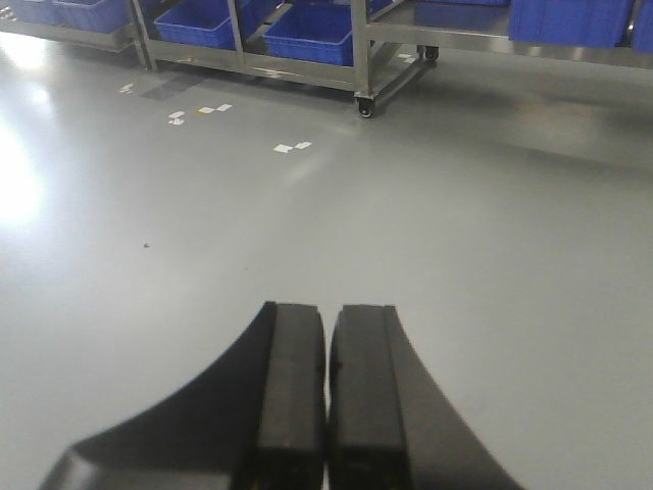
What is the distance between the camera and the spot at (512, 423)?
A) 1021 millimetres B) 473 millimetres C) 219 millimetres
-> A) 1021 millimetres
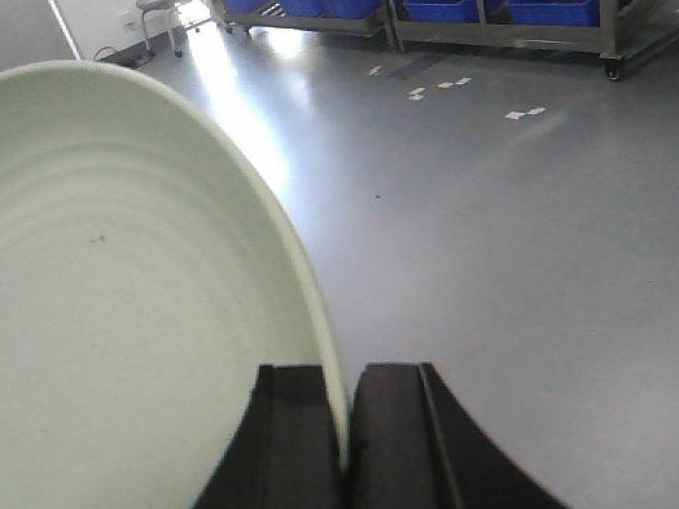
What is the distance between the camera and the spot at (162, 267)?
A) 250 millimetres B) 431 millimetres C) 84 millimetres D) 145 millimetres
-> A) 250 millimetres
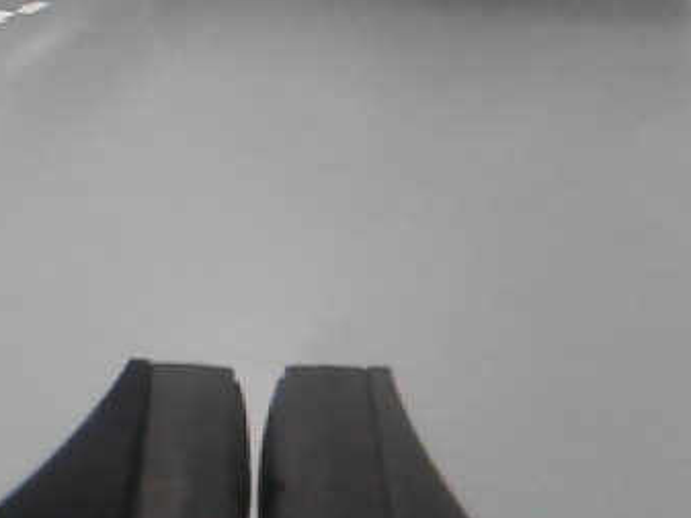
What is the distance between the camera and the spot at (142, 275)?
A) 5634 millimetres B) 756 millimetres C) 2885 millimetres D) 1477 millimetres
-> D) 1477 millimetres
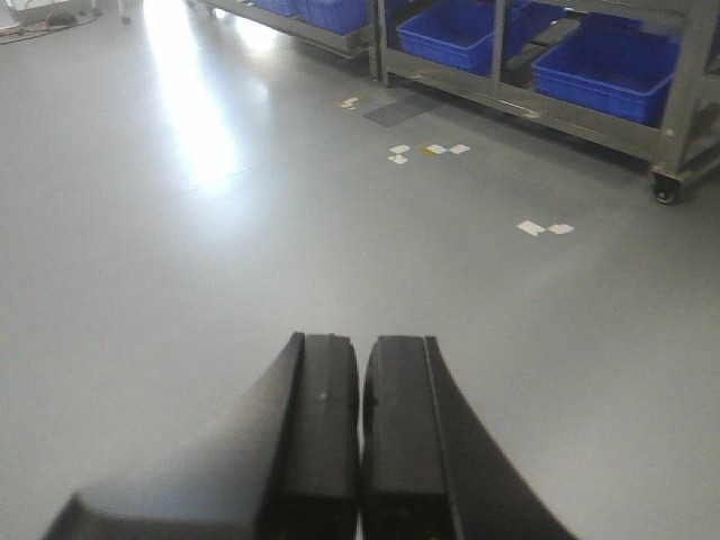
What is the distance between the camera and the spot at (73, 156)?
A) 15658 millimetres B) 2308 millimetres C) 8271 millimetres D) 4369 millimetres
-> B) 2308 millimetres
